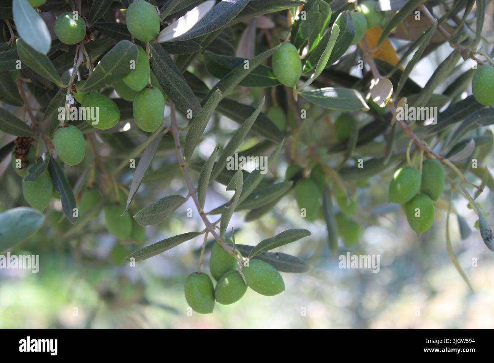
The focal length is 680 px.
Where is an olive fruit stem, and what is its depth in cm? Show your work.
Position in the image: (193, 188)
Edges: (170, 102), (241, 264)
Size in the image = √((241 − 170)² + (264 − 102)²) = 177 px
Physical size ≈ 9.8 cm
Distance from the camera = focal length × physical size ÷ size in the image = 680 × 9.8 ÷ 177 = 37.6 cm
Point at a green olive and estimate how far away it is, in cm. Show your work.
Position in the image: (199, 292)
Edges: (194, 272), (205, 313)
Size in the image = √((205 − 194)² + (313 − 272)²) = 42 px
Physical size ≈ 2.2 cm
Distance from the camera = focal length × physical size ÷ size in the image = 680 × 2.2 ÷ 42 = 35.6 cm
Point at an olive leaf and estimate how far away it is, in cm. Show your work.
Position in the image: (235, 141)
Edges: (211, 177), (265, 98)
Size in the image = √((265 − 211)² + (177 − 98)²) = 96 px
Physical size ≈ 5.2 cm
Distance from the camera = focal length × physical size ÷ size in the image = 680 × 5.2 ÷ 96 = 36.8 cm
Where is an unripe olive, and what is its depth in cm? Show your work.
Position in the image: (138, 71)
Edges: (134, 90), (143, 50)
Size in the image = √((143 − 134)² + (90 − 50)²) = 41 px
Physical size ≈ 2.0 cm
Distance from the camera = focal length × physical size ÷ size in the image = 680 × 2.0 ÷ 41 = 33.2 cm
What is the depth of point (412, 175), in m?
0.384
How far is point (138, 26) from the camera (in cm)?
31.5
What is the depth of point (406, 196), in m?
0.384
